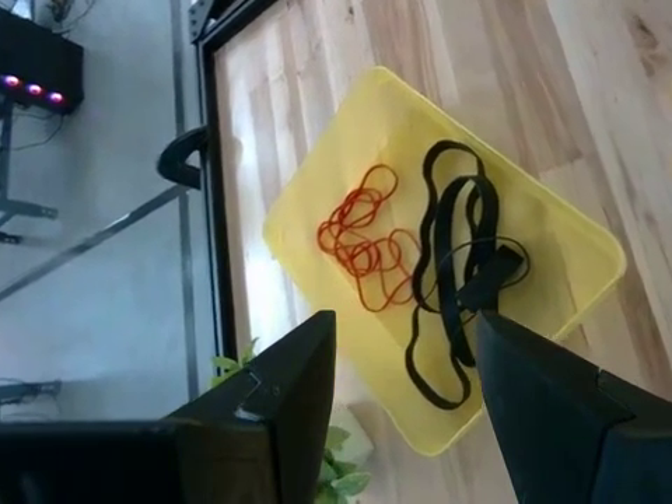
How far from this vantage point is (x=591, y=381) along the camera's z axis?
0.219ft

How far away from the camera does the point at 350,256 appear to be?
43.7cm

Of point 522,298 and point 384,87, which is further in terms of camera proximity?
point 384,87

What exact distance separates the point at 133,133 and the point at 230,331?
2.499m

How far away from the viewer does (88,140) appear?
3.032 m

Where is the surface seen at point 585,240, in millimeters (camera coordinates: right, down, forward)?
(178, -9, 308)

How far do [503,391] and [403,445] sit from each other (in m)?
0.322

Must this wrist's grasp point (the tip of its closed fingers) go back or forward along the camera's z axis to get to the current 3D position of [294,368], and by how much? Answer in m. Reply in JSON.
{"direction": "back", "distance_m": 0.034}

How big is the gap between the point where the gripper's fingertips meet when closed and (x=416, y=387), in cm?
28.1

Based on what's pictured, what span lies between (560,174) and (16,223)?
4.139 meters

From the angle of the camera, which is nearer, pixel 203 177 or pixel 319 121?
pixel 319 121

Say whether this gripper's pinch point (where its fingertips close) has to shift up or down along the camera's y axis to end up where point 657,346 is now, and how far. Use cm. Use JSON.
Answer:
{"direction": "down", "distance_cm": 4.1}

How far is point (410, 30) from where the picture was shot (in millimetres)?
433

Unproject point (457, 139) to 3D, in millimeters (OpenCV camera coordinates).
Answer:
(104, -97, 382)

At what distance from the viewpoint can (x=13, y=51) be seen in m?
3.015

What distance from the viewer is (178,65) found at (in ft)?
8.112

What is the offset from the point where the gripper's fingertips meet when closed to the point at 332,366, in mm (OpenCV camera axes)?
(-20, 4, -12)

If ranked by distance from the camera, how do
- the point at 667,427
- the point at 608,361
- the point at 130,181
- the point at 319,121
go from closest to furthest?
the point at 667,427 < the point at 608,361 < the point at 319,121 < the point at 130,181

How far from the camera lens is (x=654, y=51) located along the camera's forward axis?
0.963 feet

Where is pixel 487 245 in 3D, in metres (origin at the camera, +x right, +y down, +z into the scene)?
(0.116, -0.005, 0.336)

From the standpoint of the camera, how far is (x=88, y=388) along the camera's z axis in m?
2.583

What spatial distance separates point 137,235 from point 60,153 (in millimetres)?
1303

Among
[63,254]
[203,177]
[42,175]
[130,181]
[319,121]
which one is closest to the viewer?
[319,121]

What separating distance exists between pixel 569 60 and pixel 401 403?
11.78 inches

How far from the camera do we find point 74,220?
2989mm

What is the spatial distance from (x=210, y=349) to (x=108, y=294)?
234.0 centimetres
